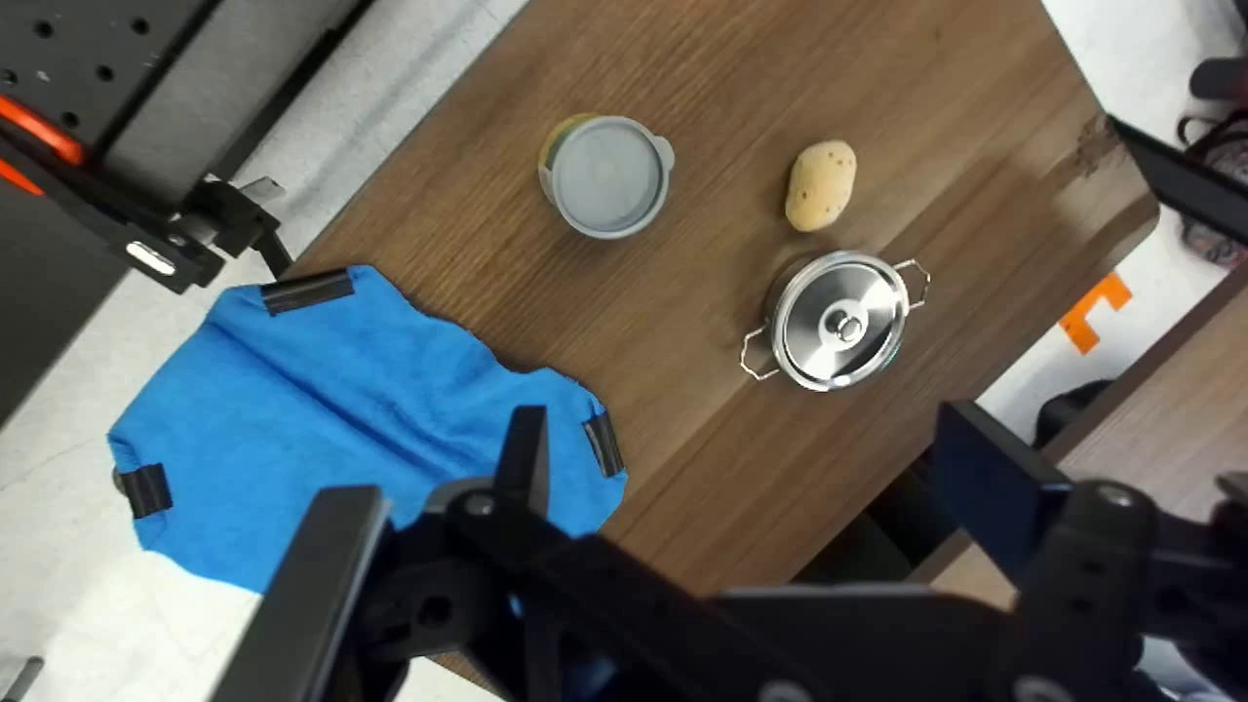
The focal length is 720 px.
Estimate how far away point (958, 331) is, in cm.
54.2
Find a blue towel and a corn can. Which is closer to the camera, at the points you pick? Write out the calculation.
Blue towel: at (293, 448), depth ≈ 46.0 cm
Corn can: at (608, 181), depth ≈ 39.6 cm
Comparison: 39.6 < 46.0
Answer: corn can
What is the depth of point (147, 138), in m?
0.328
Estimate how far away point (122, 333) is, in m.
1.073
